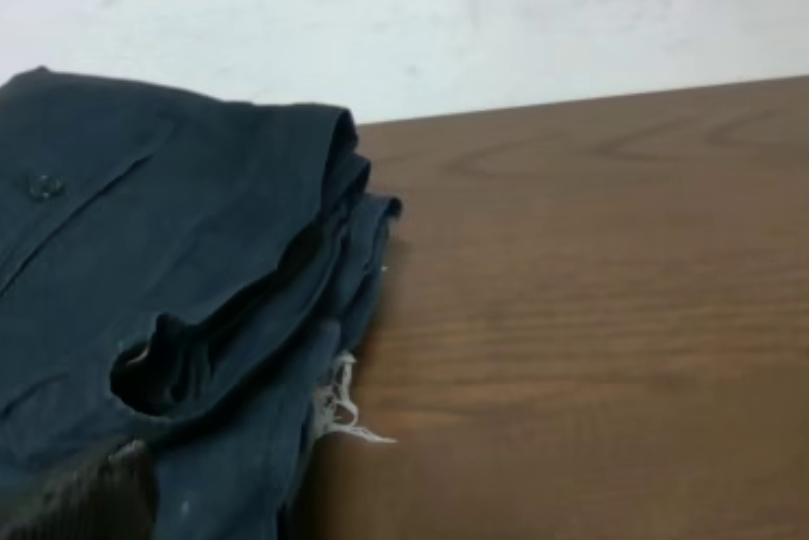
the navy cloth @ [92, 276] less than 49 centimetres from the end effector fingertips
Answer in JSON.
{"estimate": true}

